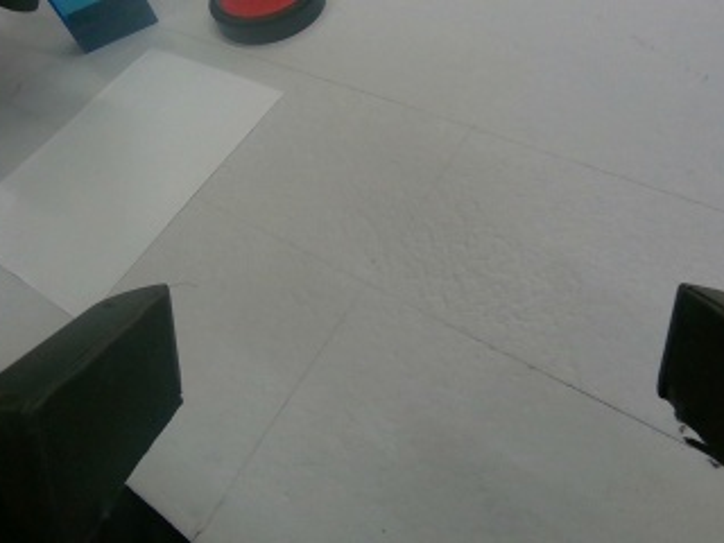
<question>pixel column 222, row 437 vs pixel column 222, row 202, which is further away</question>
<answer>pixel column 222, row 202</answer>
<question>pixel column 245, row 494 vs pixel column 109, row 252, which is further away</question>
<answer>pixel column 109, row 252</answer>
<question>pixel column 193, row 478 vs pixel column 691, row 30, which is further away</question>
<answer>pixel column 691, row 30</answer>
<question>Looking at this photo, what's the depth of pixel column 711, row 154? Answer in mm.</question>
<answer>about 199 mm</answer>
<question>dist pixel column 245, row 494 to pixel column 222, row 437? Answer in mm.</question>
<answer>about 22 mm</answer>
